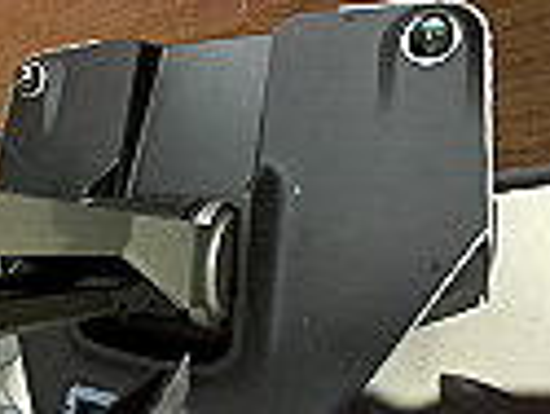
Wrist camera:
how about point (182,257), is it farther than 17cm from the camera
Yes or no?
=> Yes
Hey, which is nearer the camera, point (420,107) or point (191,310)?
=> Point (191,310)
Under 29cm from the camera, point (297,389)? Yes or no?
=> No
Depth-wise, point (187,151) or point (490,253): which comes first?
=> Point (490,253)
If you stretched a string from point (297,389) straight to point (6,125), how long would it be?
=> 54.5cm
